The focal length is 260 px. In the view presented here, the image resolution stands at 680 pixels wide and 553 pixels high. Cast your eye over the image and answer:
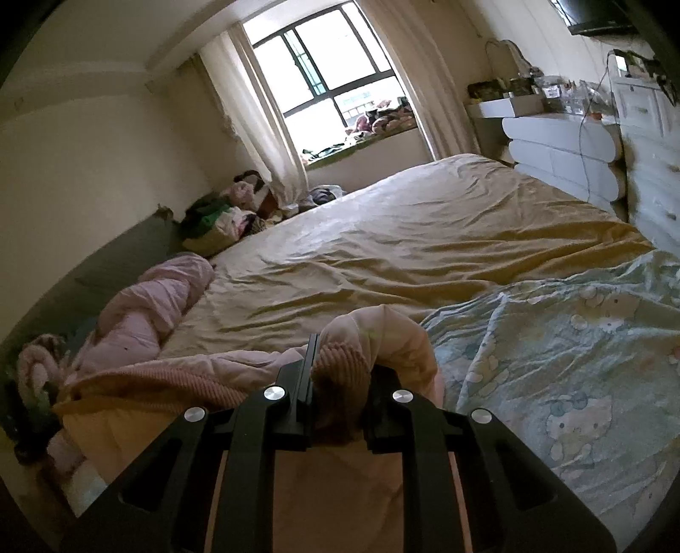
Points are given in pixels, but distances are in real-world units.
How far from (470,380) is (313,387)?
0.957 ft

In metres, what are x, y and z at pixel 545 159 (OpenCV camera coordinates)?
(1.354, -0.786, 1.177)

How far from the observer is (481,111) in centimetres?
174.4

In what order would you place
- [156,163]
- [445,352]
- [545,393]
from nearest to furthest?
[545,393] < [445,352] < [156,163]

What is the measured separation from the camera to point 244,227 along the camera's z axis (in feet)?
6.664

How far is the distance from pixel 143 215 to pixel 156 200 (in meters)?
0.234

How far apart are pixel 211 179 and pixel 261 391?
3.226 metres

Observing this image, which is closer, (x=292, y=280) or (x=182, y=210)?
(x=292, y=280)

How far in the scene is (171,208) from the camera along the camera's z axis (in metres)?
2.108

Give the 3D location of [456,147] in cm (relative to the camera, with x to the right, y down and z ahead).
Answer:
(115.9, -129.8, 215.8)

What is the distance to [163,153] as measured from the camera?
2137mm

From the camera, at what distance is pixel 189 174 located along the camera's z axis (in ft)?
8.047

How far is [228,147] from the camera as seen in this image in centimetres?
249.0

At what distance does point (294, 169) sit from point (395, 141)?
3.492 feet

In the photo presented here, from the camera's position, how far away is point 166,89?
6.890ft

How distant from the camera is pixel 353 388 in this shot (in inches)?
3.15

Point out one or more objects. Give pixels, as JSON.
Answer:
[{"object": "light blue cartoon-print blanket", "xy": [565, 340]}, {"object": "garment", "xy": [179, 378]}]

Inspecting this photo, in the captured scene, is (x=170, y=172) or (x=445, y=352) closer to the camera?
(x=445, y=352)
